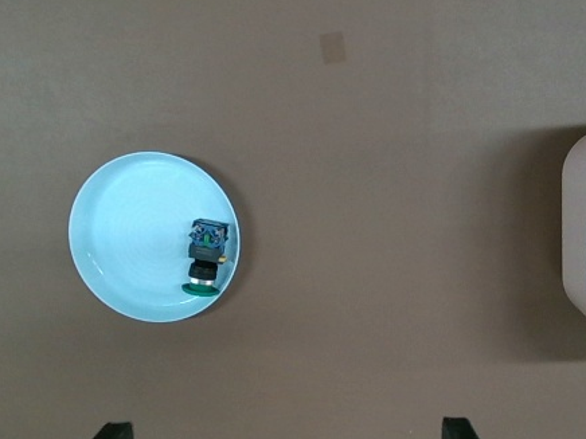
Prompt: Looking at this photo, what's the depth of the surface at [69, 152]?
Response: 580 mm.

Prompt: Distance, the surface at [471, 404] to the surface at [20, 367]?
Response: 524 mm.

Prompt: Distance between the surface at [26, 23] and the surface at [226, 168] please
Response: 257 mm.

